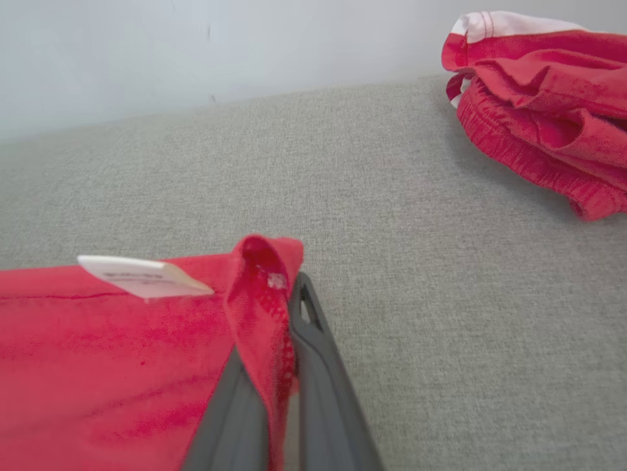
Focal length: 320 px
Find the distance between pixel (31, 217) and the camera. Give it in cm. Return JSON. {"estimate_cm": 22.9}
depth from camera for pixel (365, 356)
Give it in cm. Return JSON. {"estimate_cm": 15.0}
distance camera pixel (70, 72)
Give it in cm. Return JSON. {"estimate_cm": 45.2}
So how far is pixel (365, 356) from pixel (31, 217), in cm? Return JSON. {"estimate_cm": 26.2}
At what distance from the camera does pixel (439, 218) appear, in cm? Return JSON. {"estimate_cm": 19.0}
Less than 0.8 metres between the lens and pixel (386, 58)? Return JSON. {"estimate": true}
